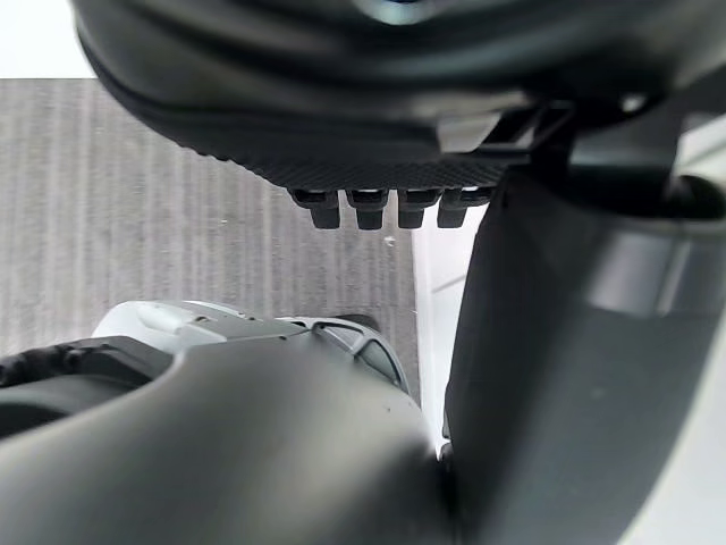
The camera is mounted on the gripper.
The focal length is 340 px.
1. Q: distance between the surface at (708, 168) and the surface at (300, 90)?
Looks like 18.3 centimetres.
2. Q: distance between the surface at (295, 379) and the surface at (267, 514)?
Looks like 4.5 centimetres.
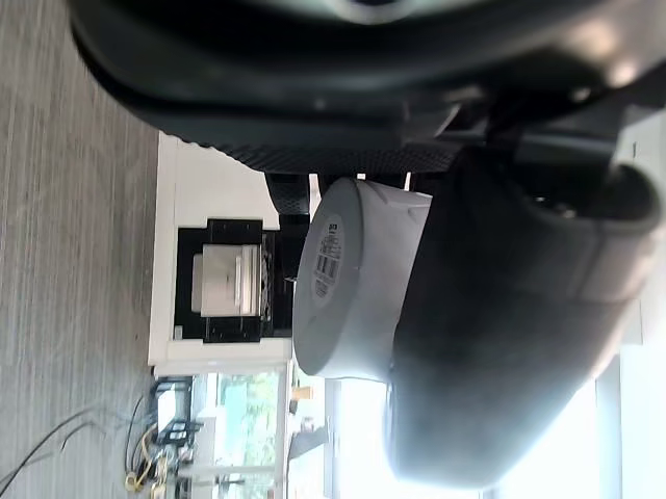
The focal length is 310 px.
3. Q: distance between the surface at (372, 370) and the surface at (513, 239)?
Looks like 4.9 centimetres.
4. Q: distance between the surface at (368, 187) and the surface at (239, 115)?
Looks like 4.1 centimetres.
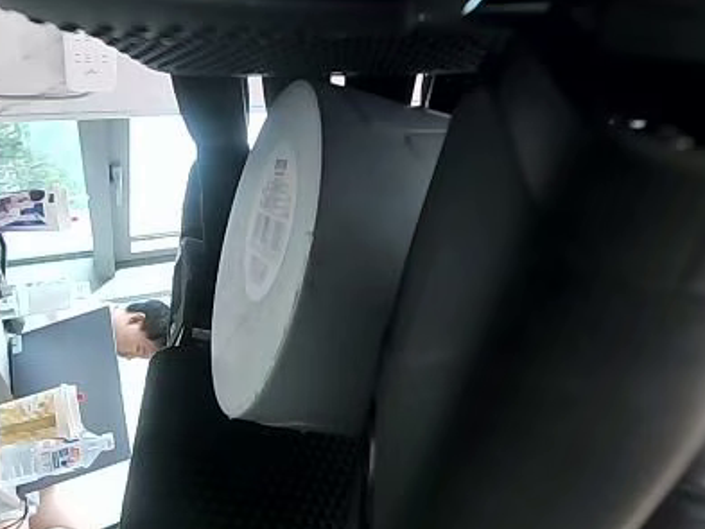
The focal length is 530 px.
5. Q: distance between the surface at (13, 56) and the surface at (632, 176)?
Looks like 96.2 centimetres.
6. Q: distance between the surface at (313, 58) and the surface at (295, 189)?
Looks like 1.8 centimetres.
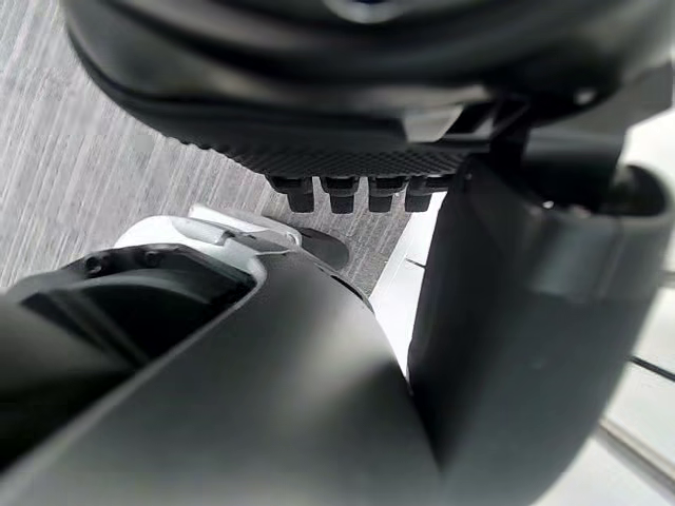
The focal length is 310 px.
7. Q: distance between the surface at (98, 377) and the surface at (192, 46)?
Looks like 6.0 centimetres.
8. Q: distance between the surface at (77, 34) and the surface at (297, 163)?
Looks like 4.3 centimetres.
